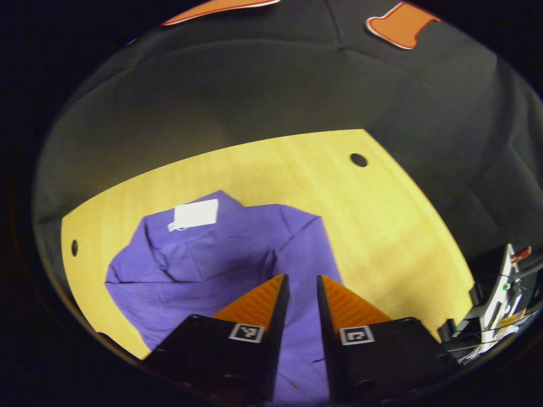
Please report the distance between the lens and the spot at x=183, y=185. Use cm. 40.6 cm
What is the distance between the camera and the spot at x=365, y=216? Use cm. 37.0 cm
Is the spot at x=202, y=258 nearer to the camera than the spot at x=217, y=143, or the other way round? the spot at x=202, y=258
please estimate depth for the spot at x=262, y=229
Use cm. 34.7 cm
Guess how far the spot at x=418, y=179 is from the lens. Use cm. 45.6 cm
How far does the spot at x=343, y=246 lie from the point of view of this shot? Use cm. 33.3 cm
